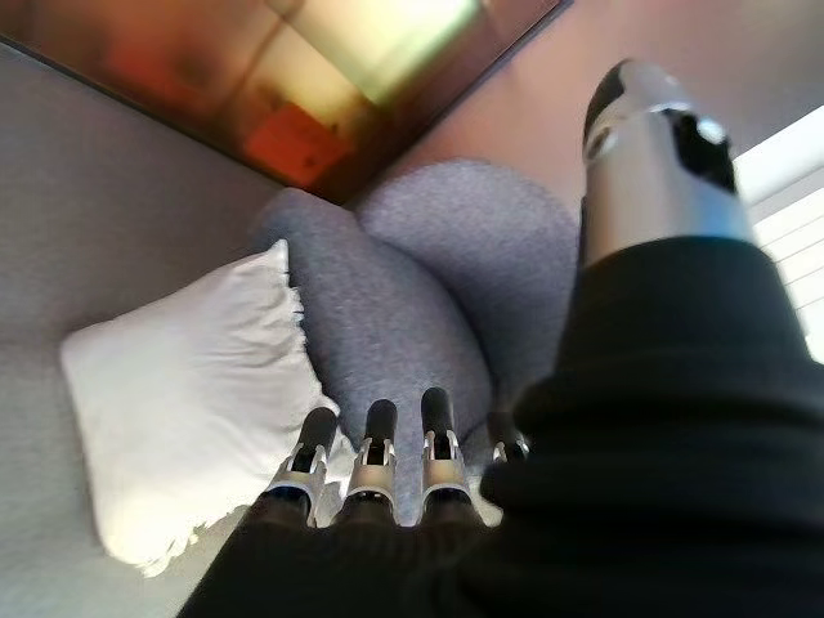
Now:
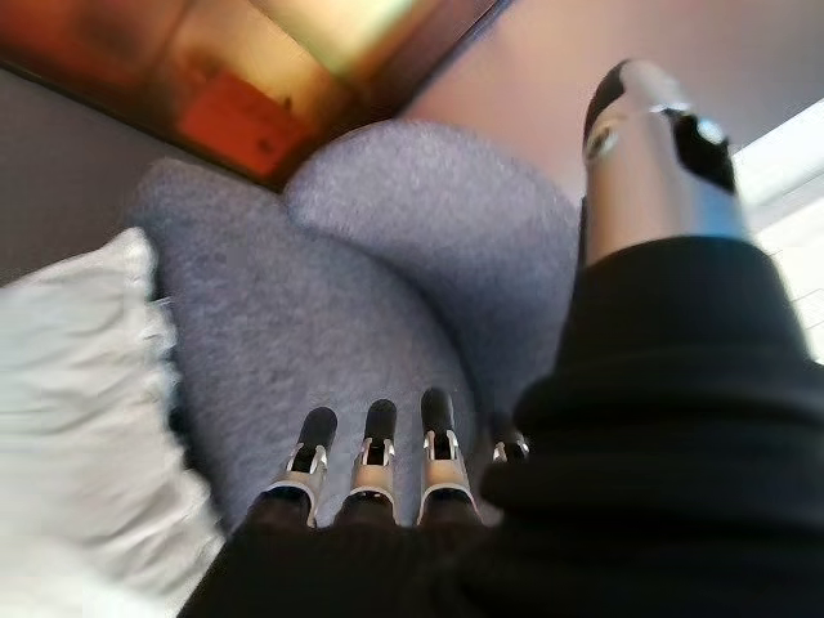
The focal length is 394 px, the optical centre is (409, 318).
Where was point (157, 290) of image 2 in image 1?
[289, 281]
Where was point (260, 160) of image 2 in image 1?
[305, 173]
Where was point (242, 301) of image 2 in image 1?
[348, 290]
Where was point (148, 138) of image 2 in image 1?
[222, 156]
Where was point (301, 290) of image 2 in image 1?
[378, 283]
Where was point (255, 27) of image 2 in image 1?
[314, 66]
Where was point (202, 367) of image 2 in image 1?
[328, 331]
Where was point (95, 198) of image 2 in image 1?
[193, 208]
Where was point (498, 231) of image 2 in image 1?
[513, 240]
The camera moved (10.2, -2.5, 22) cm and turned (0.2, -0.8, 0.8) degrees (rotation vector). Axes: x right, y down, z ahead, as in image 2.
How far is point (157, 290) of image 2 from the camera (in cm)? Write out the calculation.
Match in image 1: (289, 281)
Lens distortion: small
With the camera's turn undone = (289, 281) rotated by (-0.2, 0.8, -0.8) degrees = (295, 284)
Shift in x = 295 − 157 = 138 px
Pixels from centre = 295 − 409 = -114 px
Depth = (focal length × move right − pixels from centre × move ahead) / shift = (394 × 10.2 − (-114) × 22) / 138 = (4018.8 − (-2508)) / 138 = 6526.8 / 138 = 47.3 cm
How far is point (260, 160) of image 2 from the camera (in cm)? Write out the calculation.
Match in image 1: (305, 173)
Lens distortion: small
With the camera's turn undone = (305, 173) rotated by (-0.2, 0.8, -0.8) degrees = (309, 176)
Shift in x = 309 − 260 = 49 px
Pixels from centre = 309 − 409 = -100 px
Depth = (focal length × move right − pixels from centre × move ahead) / shift = (394 × 10.2 − (-100) × 22) / 49 = (4018.8 − (-2200)) / 49 = 6218.8 / 49 = 126.9 cm
